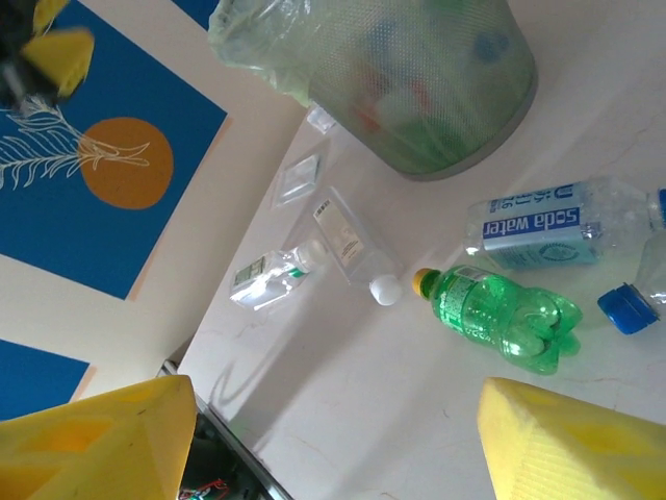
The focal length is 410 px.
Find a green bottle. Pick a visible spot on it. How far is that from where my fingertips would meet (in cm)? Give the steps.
Where the fingertips would meet: at (336, 396), depth ≈ 9.4 cm
Green bottle: at (505, 313), depth ≈ 30.8 cm
Ahead = object depth − fingertip depth = 30.8 − 9.4 = 21.4 cm
Right of the fingertips ≈ 13.0 cm
Down from the fingertips ≈ 1.4 cm
Total distance = √(ahead² + right² + down²) = √(21.4² + 13.0² + 1.4²) = 25.1 cm
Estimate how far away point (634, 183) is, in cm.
34.0
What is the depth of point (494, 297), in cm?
32.0
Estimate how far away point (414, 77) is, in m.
0.379
